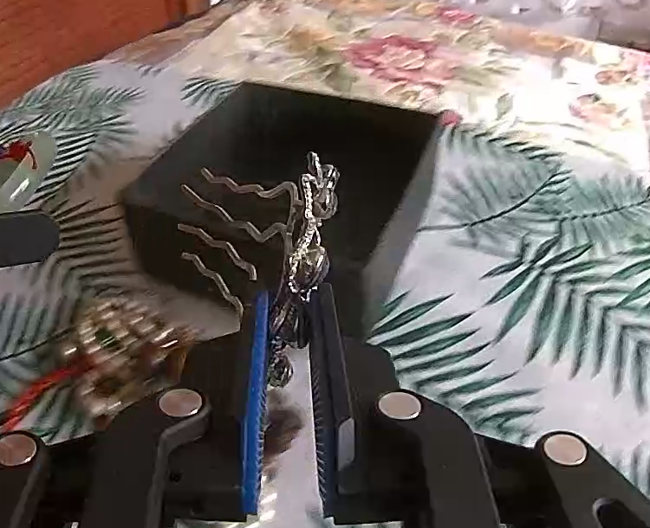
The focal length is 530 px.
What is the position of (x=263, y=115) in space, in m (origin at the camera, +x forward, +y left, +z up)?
(0.318, 0.038, 0.091)

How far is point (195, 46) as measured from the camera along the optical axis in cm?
105.6

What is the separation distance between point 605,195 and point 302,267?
273 mm

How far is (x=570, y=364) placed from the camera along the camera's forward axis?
0.231 meters

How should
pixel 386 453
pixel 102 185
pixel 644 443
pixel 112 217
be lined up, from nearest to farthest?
1. pixel 386 453
2. pixel 644 443
3. pixel 112 217
4. pixel 102 185

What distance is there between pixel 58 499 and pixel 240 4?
1427 mm

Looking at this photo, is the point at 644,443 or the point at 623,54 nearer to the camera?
the point at 644,443

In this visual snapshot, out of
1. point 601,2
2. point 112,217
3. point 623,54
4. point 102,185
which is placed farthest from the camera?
point 601,2

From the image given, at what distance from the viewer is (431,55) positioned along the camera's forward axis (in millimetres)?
1128

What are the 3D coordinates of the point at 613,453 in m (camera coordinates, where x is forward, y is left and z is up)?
(0.196, -0.123, -0.087)

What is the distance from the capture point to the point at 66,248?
0.961ft

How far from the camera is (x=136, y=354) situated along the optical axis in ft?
0.751

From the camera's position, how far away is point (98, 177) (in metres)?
0.344

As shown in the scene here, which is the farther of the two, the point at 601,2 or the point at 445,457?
the point at 601,2

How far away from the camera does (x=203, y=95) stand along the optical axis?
1.378ft

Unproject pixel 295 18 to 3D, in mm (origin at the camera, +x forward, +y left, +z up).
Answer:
(1236, 69, 612)

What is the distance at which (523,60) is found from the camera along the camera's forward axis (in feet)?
3.671

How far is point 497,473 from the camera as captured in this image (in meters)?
0.076

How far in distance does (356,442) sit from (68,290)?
23.7 cm

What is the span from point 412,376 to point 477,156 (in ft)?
0.589

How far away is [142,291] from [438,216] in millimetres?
171

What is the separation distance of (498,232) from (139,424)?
0.259 metres

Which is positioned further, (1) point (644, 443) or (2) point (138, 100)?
(2) point (138, 100)
